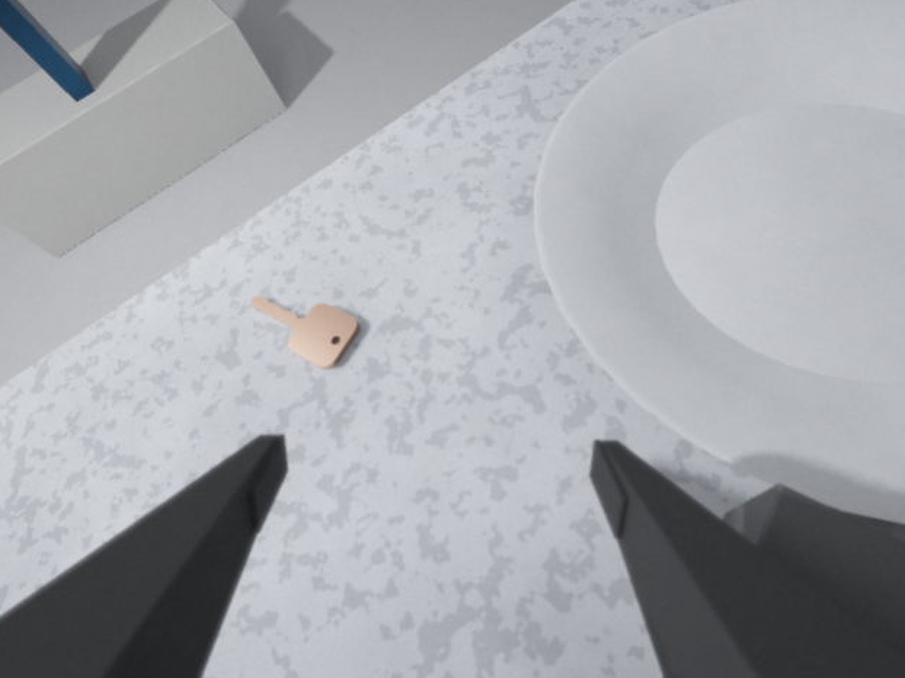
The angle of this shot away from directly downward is 28°.
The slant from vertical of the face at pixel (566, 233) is 62°.
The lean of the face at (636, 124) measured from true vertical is 62°.
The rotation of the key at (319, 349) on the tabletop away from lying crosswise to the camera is 31°.
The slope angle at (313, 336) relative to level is 0°.
